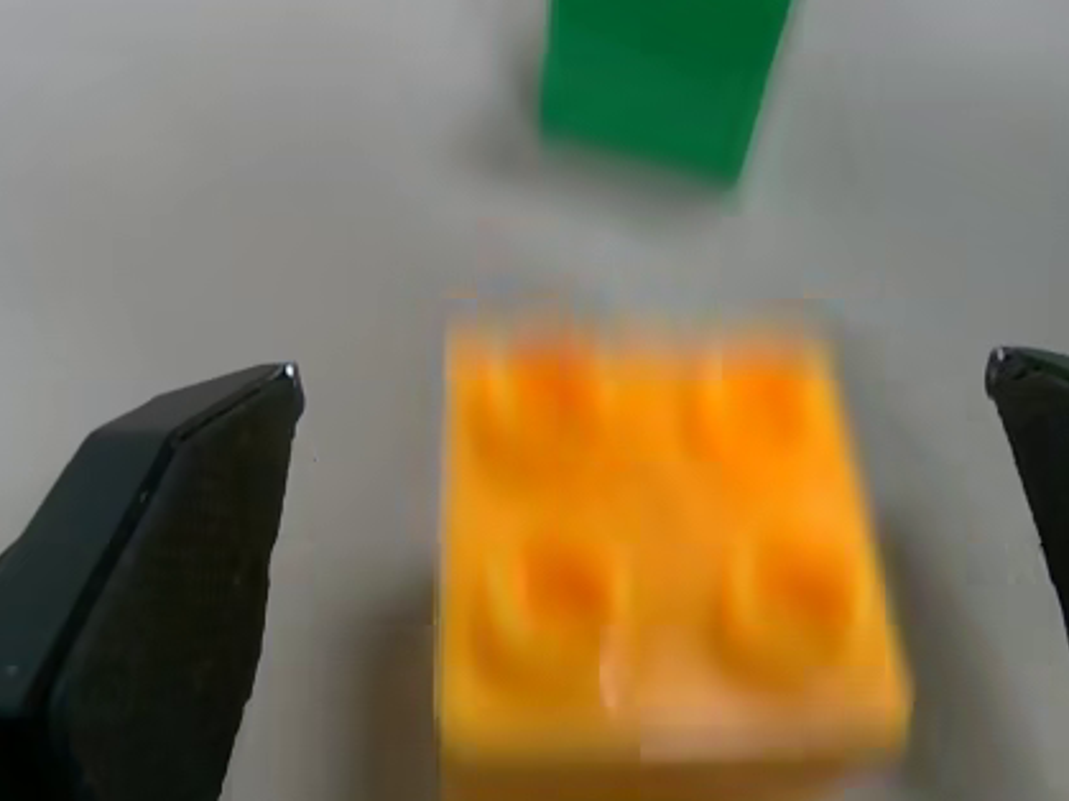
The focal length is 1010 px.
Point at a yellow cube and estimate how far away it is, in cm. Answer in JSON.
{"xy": [669, 664], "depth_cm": 7.5}
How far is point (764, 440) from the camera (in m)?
0.087
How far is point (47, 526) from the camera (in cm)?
6.6
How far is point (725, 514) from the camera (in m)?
0.082
